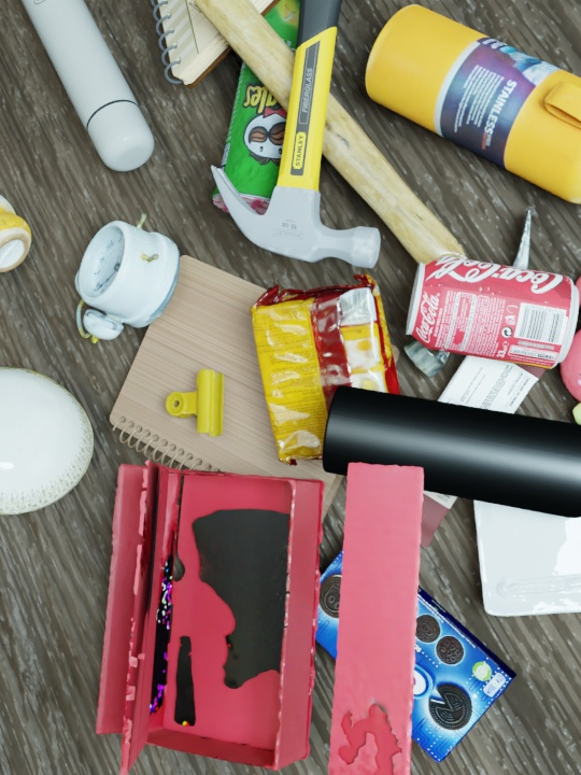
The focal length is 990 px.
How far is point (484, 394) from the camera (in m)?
0.710
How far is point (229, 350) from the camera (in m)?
0.791
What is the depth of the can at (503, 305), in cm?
67.0
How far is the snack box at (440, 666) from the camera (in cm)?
71.6
